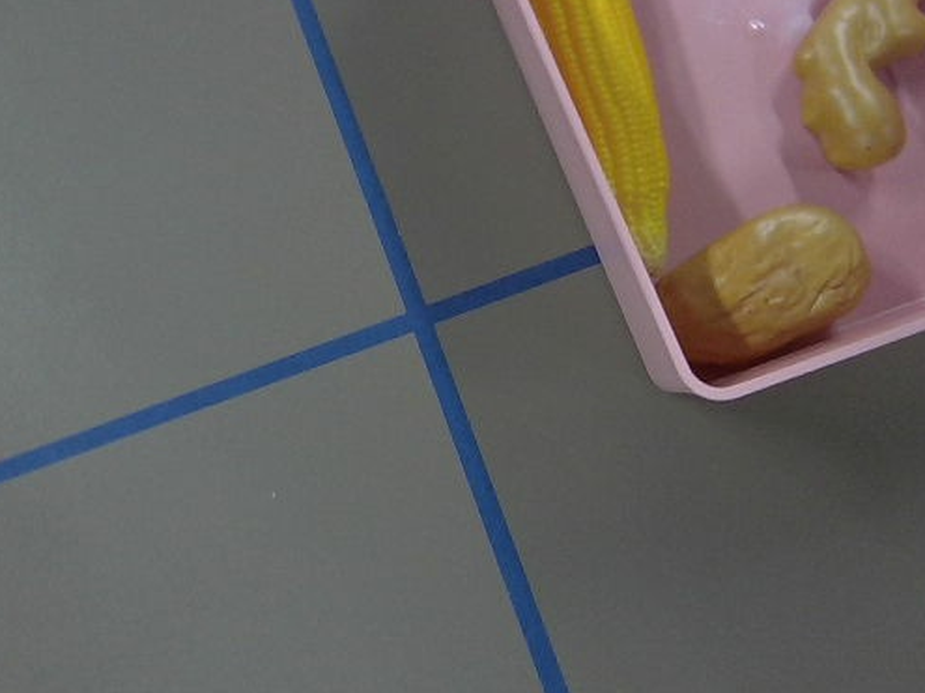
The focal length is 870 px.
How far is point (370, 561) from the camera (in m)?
0.395
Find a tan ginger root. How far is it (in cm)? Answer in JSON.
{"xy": [875, 25], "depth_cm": 40.0}
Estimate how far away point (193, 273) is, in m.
0.429
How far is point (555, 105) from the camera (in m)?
0.351
